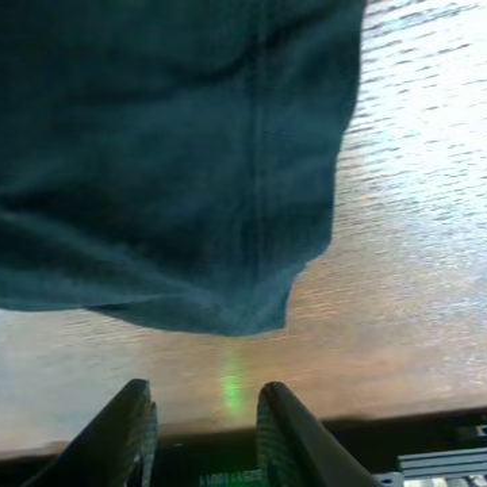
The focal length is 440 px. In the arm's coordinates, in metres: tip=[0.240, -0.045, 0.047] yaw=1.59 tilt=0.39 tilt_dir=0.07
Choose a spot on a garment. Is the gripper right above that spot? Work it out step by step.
Garment: at (61, 154)
Where the gripper would land: (202, 218)
Gap right in the picture ≈ -0.038 m
Gap up in the picture ≈ 0.024 m
Picture right, in the arm's axes = (cos(yaw), sin(yaw)) = (cos(1.59), sin(1.59)) = (-0.019, 1.000)
Picture up, in the arm's axes = (-sin(yaw), cos(yaw)) = (-1.000, -0.019)
Move = gap right * picture right + gap up * picture up = -0.038 * (-0.019, 1.000) + 0.024 * (-1.000, -0.019) = (-0.023, -0.038) m
Goal = tip + move = (0.240, -0.045) + (-0.023, -0.038) = (0.217, -0.083) m
Distance to move = sqrt((-0.023)^2 + (-0.038)^2) = 0.044 m
Lined up (within 0.02 m)? 0.044 >= 0.02, so no
